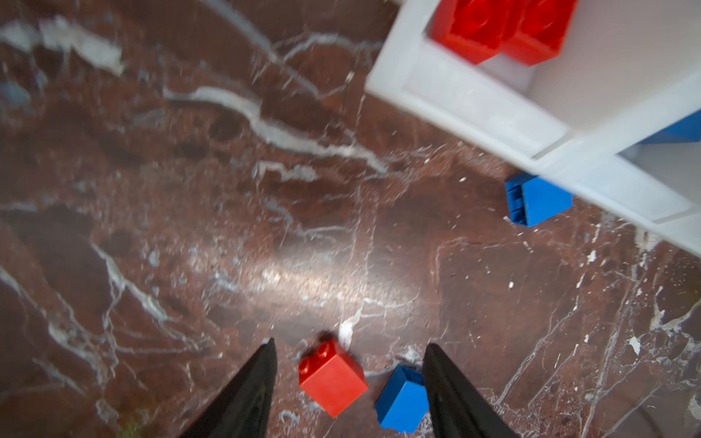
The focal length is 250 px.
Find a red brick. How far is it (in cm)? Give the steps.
Location: (332, 377)
Opposite edges: (310, 354), (352, 402)
Span in pixels = sqrt((352 - 310)^2 + (402 - 354)^2) = 64 px
Actual span: about 4.3 cm
Distance = focal length * actual span / span in pixels = 250 * 4.3 / 64 = 16.8 cm
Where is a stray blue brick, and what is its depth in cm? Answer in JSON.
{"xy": [538, 199], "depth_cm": 16.9}
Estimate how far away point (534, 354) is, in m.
0.226
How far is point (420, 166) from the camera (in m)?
0.163
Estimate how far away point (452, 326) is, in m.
0.198
